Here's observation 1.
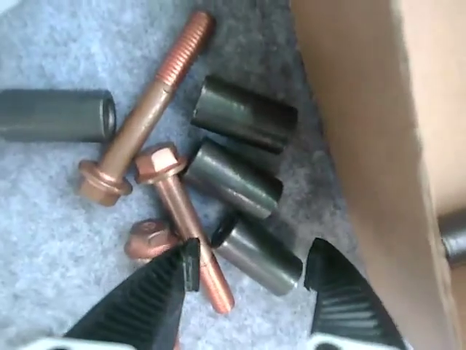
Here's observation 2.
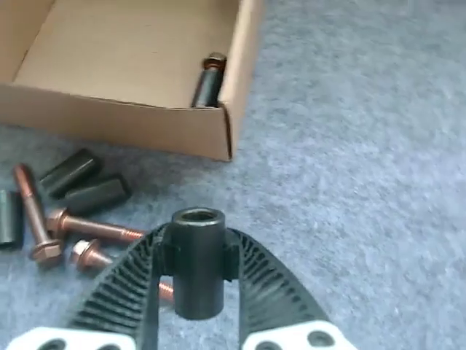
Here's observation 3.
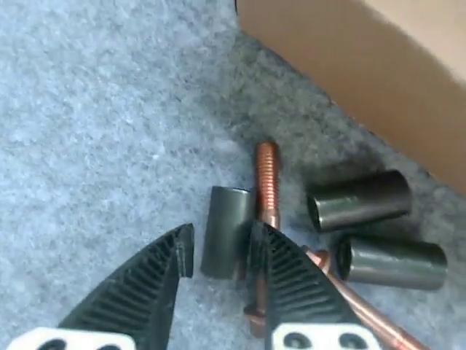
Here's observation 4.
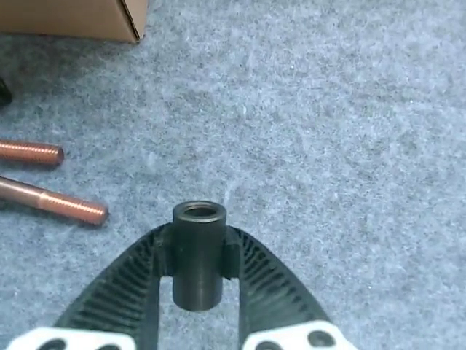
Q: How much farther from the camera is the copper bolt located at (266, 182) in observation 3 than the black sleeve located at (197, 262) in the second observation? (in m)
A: 0.021 m.
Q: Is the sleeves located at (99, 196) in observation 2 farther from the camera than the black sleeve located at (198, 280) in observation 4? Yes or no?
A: Yes.
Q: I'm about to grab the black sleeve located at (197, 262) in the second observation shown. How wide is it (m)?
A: 0.021 m.
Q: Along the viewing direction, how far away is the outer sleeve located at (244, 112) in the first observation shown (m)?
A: 0.116 m.
